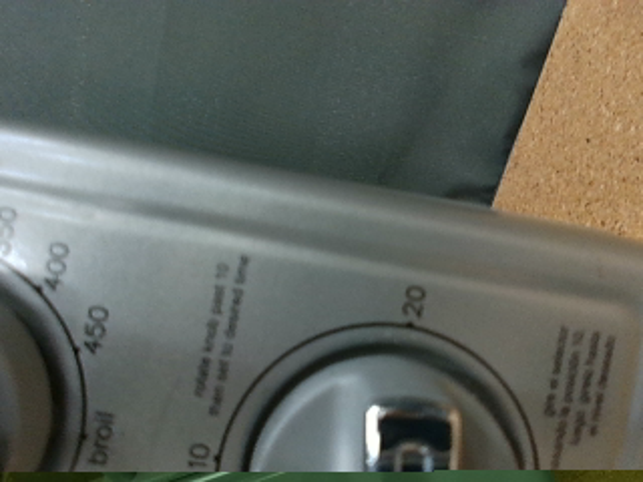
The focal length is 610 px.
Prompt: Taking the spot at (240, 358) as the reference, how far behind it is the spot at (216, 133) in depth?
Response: Something like 26.6 cm.

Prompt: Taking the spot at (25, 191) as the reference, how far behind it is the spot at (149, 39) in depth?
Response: Something like 25.5 cm.

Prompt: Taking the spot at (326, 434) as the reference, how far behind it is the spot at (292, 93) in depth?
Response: Something like 26.5 cm.

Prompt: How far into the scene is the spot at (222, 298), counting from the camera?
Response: Roughly 8.1 cm.

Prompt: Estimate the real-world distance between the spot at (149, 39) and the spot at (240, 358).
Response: Somewhere around 29.6 cm.

